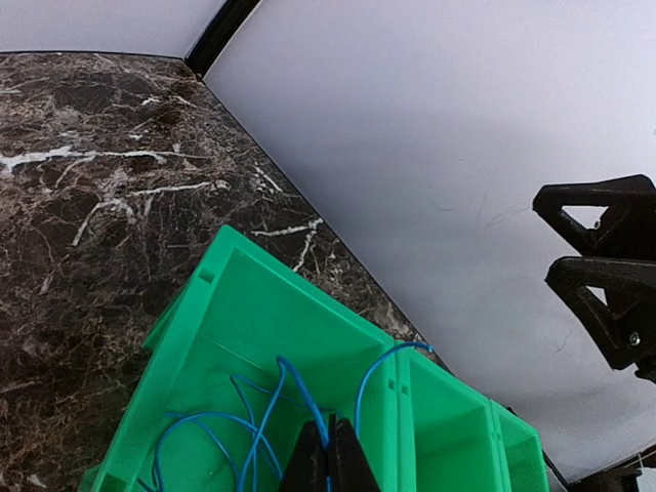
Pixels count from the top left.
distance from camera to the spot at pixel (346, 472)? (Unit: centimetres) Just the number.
6.5
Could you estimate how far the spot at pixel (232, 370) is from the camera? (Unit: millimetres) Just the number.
205
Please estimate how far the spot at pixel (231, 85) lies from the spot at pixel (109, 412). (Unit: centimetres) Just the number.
47.2
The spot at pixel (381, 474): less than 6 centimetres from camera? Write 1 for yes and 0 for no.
0
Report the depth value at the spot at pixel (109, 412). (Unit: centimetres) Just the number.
14.1
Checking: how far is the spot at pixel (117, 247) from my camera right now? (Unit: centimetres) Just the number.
20.1
